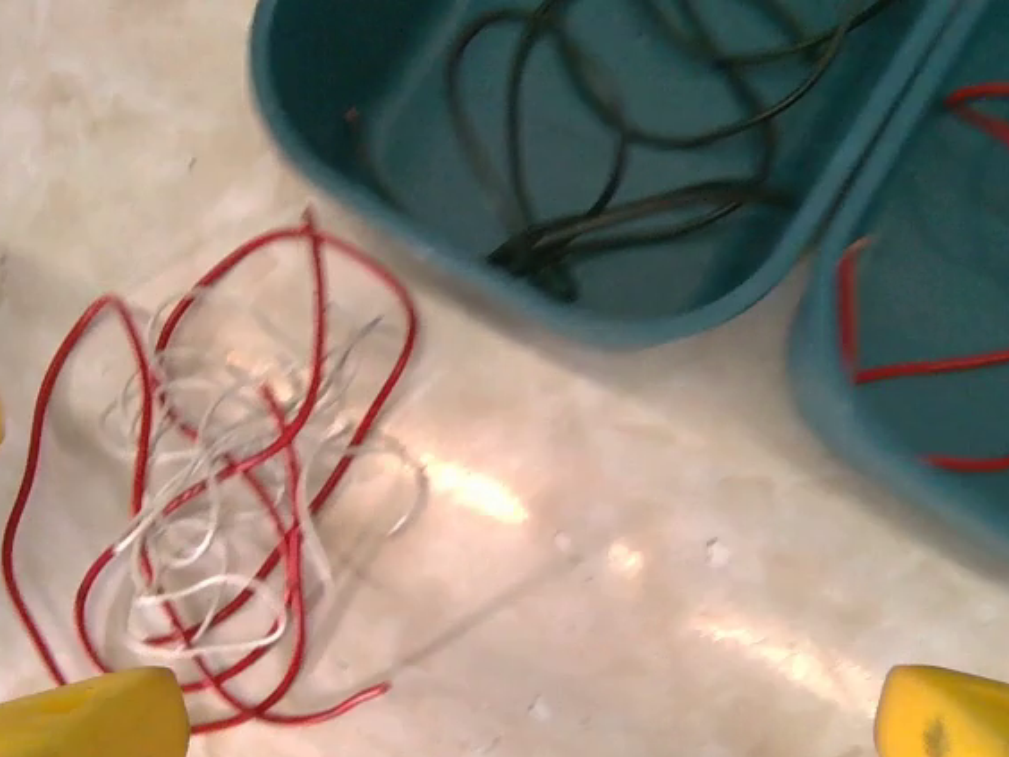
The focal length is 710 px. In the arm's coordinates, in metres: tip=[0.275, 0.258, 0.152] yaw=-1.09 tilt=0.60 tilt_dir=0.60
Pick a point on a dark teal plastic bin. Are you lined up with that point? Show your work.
Dark teal plastic bin: pixel (367, 126)
Where the gripper would land if lowered straight down: (561, 605)
Error right in the image ≈ -0.067 m
Error up in the image ≈ 0.166 m
Image right, in the arm's axes = (cos(yaw), sin(yaw)) = (cos(-1.09), sin(-1.09)) = (0.462, -0.887)
Image up, in the arm's axes = (-sin(yaw), cos(yaw)) = (0.887, 0.462)
Move = error right · image right + error up · image up = -0.067 · (0.462, -0.887) + 0.166 · (0.887, 0.462) = (0.116, 0.136) m
Target = tip + move = (0.275, 0.258) + (0.116, 0.136) = (0.391, 0.394) m
Length of the move = √(0.116² + 0.136²) = 0.179 m
Lined up (within 0.02 m)? 0.179 ≥ 0.02, so no
